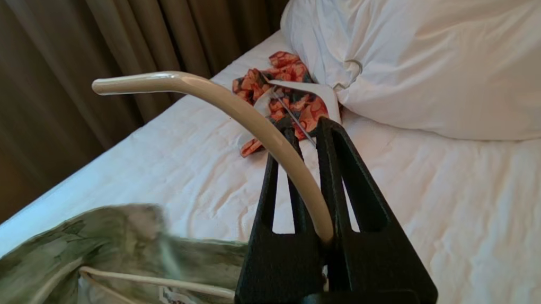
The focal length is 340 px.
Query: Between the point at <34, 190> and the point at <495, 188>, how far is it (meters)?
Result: Approx. 1.810 metres.
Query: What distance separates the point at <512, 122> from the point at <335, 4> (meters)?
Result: Approx. 0.541 metres.
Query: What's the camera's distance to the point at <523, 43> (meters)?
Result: Approx. 0.711 metres.
